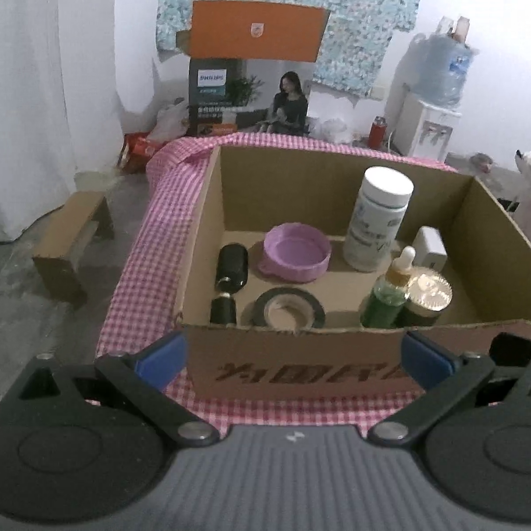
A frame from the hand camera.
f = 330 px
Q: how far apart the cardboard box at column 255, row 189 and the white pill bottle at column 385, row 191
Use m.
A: 0.153
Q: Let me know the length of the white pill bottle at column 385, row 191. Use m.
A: 0.122
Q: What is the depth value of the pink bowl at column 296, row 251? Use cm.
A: 38.6
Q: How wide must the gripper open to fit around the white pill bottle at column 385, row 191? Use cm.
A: 5.4
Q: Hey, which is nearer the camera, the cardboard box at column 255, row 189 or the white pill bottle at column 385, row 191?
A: white pill bottle
